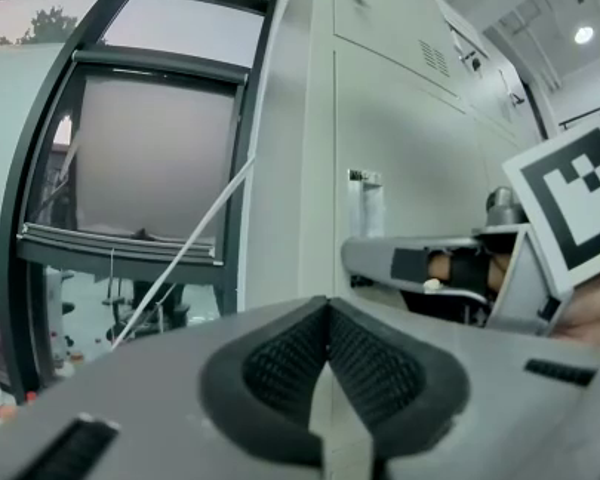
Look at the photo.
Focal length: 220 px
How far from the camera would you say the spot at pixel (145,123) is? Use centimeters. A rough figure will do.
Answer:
Approx. 81 cm
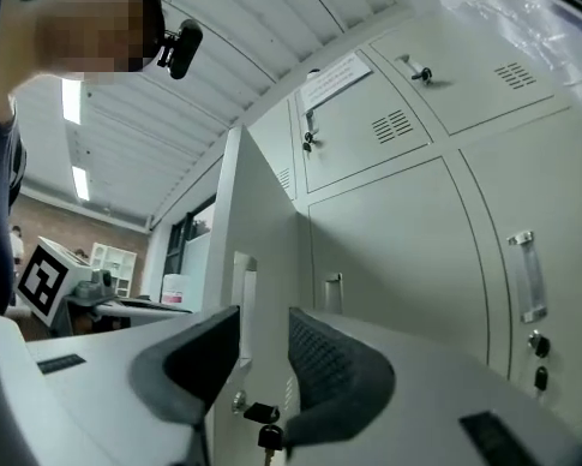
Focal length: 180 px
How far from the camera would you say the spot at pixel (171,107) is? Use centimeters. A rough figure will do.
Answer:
Approx. 137 cm
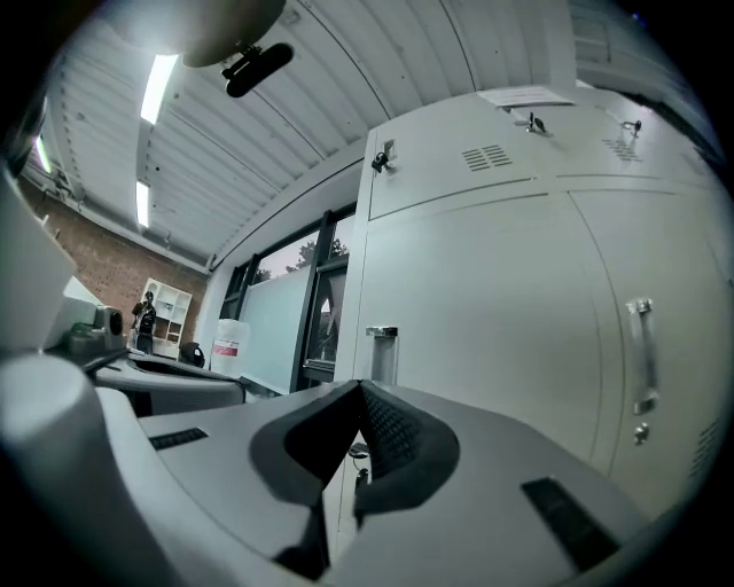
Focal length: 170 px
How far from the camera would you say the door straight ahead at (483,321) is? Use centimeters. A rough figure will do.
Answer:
Approx. 14 cm
